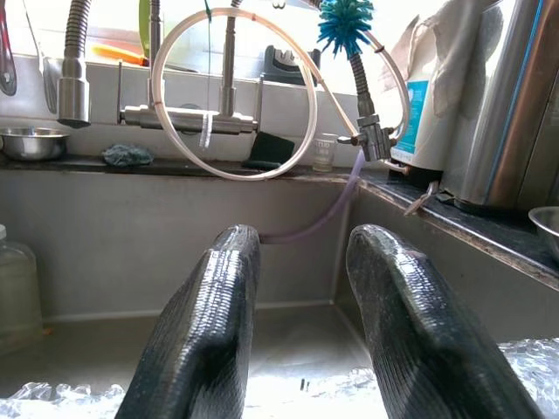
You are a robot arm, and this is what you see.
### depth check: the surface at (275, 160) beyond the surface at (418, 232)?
yes

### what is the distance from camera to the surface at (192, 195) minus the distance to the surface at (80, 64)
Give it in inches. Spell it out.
eight inches

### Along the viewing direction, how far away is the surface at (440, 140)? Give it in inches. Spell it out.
nineteen inches

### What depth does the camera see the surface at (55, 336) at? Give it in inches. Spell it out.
eighteen inches

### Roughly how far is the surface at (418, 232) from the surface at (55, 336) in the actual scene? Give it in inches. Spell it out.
nineteen inches

